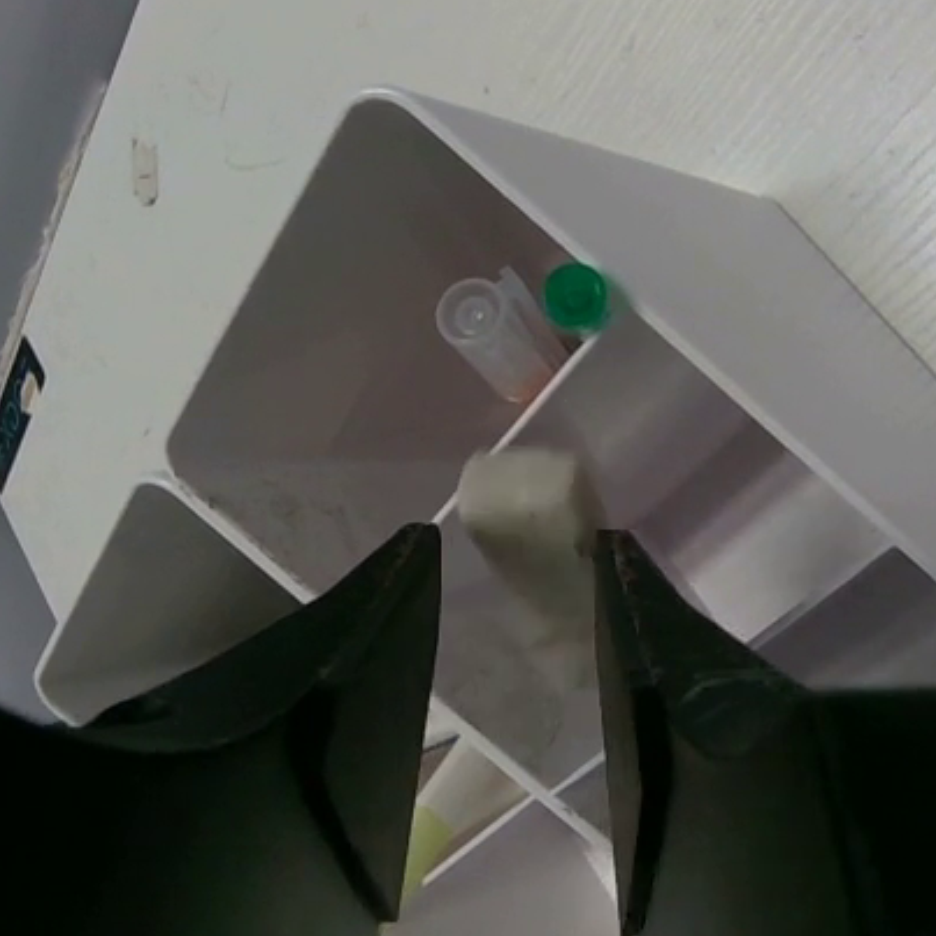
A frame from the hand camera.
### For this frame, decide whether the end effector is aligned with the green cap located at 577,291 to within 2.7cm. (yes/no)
No

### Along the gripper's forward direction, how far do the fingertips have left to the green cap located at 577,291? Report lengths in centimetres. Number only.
2

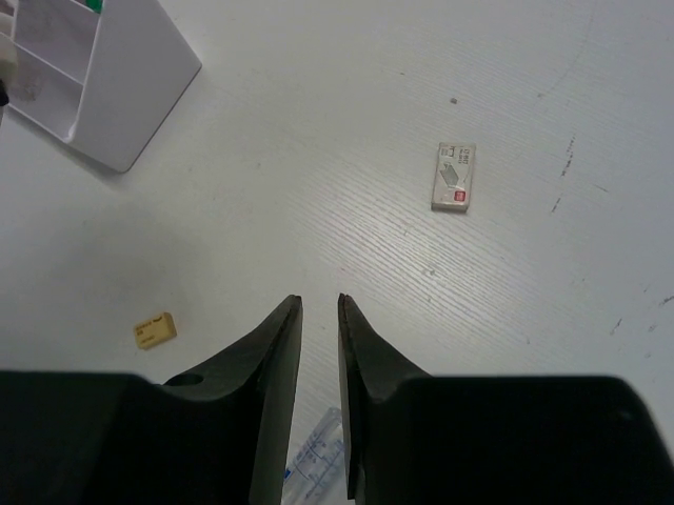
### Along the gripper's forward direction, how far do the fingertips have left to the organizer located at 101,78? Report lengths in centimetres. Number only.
25

